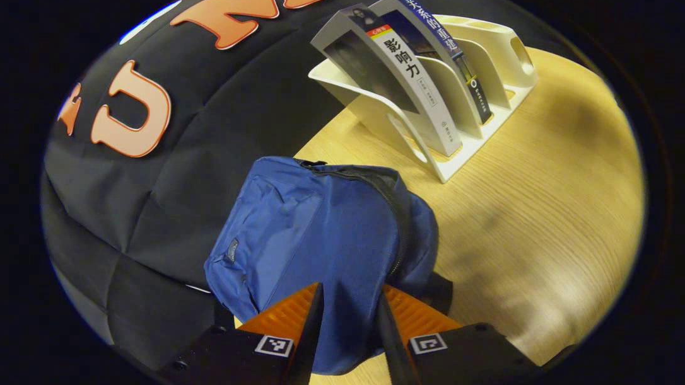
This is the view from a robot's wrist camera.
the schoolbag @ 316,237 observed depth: 0.255 m
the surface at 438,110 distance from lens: 0.202 m
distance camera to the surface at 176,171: 0.462 m
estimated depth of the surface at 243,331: 0.063 m
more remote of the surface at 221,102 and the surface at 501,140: the surface at 221,102
